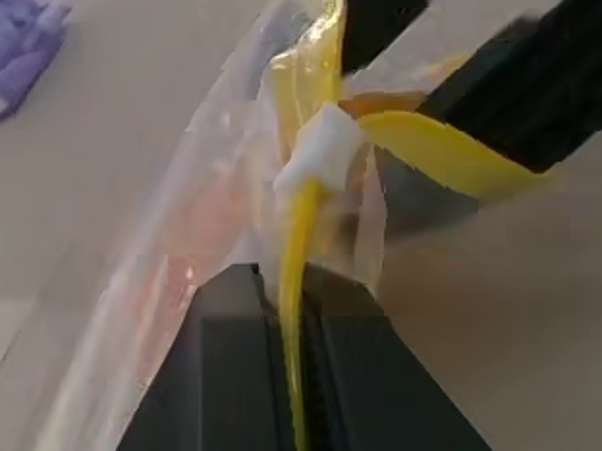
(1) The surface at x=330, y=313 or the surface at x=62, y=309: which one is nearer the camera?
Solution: the surface at x=330, y=313
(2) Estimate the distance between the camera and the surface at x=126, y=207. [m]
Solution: roughly 0.312 m
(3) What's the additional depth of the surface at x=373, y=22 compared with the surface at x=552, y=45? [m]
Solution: roughly 0.036 m
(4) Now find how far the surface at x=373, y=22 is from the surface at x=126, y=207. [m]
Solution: roughly 0.156 m
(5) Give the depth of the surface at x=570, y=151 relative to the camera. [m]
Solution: roughly 0.170 m
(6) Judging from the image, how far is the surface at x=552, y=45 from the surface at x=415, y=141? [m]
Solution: roughly 0.033 m
